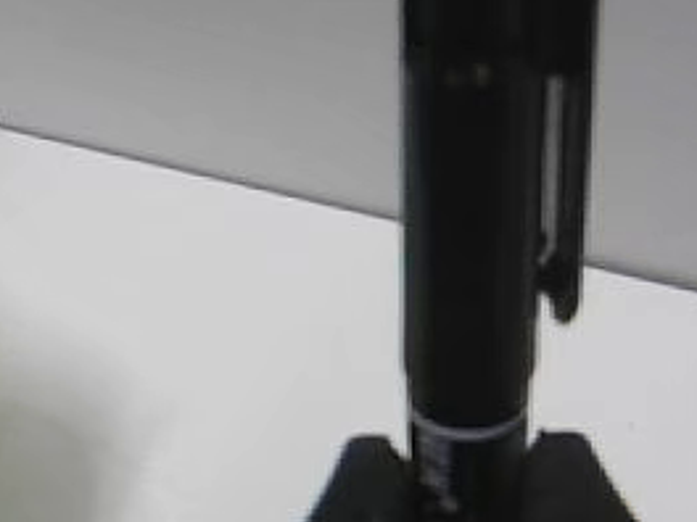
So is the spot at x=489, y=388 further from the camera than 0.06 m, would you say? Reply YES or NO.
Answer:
YES
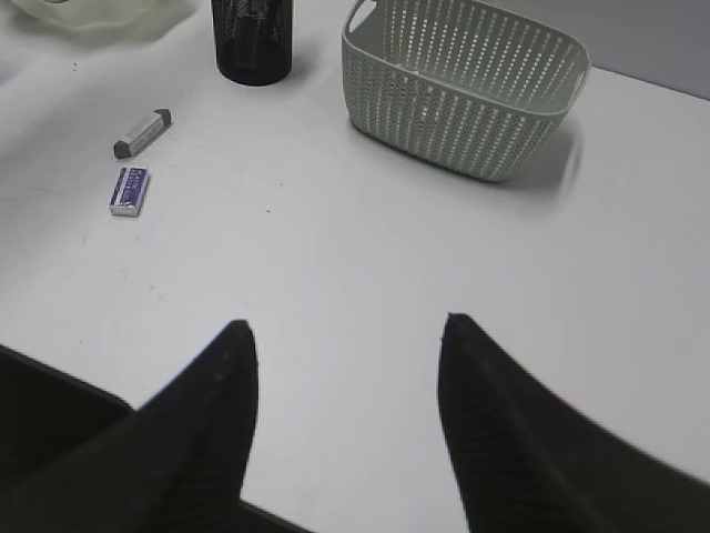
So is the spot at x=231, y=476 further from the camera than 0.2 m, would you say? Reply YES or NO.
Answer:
NO
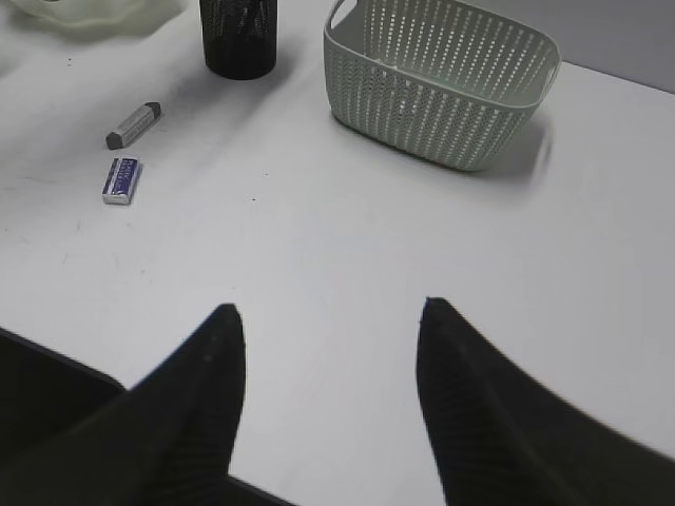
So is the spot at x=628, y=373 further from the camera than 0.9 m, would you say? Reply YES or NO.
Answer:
NO
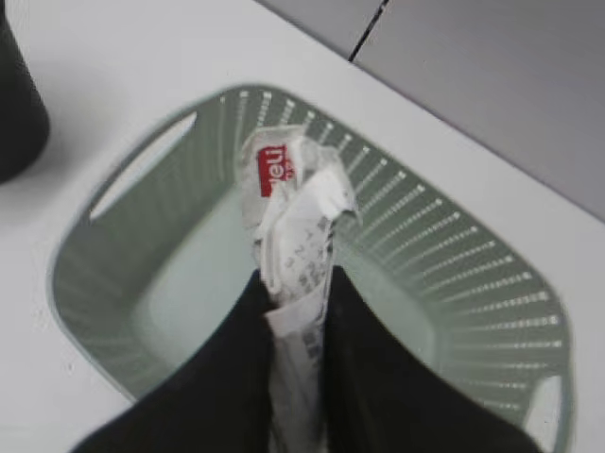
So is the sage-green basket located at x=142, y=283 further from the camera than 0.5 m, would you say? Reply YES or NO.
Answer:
NO
